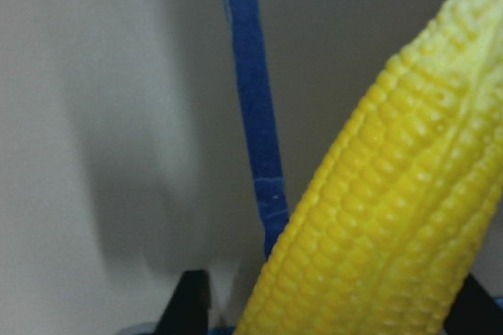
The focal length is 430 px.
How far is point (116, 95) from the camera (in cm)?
14.1
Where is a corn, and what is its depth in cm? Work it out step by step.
Pixel: (404, 182)
Endpoints: (343, 129), (497, 205)
Apparent size = √((497 − 343)² + (205 − 129)²) = 172 px
Actual size ≈ 4.3 cm
Distance from the camera = focal length × actual size ÷ apparent size = 430 × 4.3 ÷ 172 = 10.8 cm
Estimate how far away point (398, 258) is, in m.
0.105
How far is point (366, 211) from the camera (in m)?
0.105
